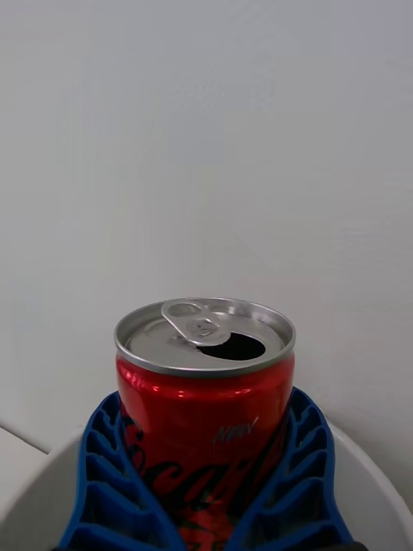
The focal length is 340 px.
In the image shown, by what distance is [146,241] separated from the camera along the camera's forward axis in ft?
0.807

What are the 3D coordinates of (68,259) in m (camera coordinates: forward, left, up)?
(0.300, 0.122, 0.015)

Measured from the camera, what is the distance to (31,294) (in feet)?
1.146

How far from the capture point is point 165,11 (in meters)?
0.182

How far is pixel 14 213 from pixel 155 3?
0.222m

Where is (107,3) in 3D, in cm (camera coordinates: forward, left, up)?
(19.7, 5.7, 16.1)

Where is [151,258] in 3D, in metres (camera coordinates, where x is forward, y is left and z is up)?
(0.249, 0.039, 0.013)

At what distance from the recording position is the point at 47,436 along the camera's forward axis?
1.506 feet

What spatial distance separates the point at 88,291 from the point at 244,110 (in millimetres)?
202

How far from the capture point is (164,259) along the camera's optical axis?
0.243m

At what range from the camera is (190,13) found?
0.578 feet

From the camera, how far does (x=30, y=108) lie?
25.8cm

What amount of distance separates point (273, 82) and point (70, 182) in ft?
0.564

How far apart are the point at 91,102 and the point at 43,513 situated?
25.5 centimetres

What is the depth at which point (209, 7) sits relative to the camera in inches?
6.72

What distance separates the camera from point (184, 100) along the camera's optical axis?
19.5 cm
